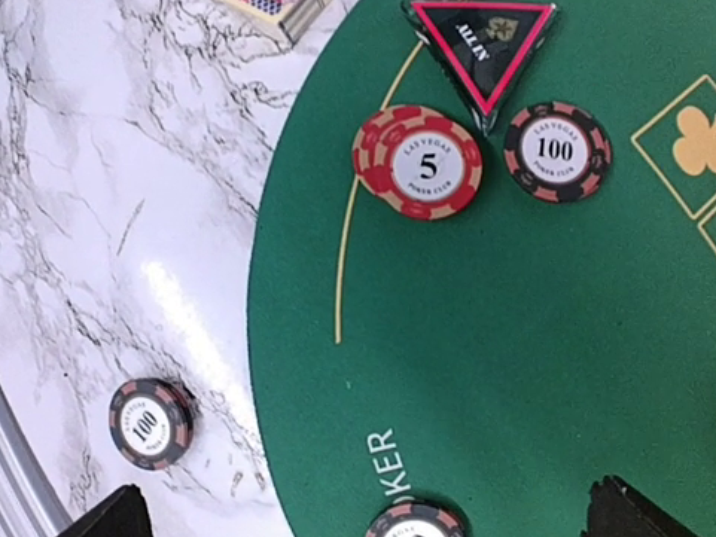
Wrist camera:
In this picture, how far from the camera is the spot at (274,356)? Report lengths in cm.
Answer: 20 cm
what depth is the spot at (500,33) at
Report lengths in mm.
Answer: 189 mm
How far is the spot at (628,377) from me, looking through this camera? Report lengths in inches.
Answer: 7 in
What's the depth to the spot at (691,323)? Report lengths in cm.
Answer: 17 cm
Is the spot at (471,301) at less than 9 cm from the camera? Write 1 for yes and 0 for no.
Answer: 0
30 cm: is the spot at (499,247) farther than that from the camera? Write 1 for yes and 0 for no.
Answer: 0
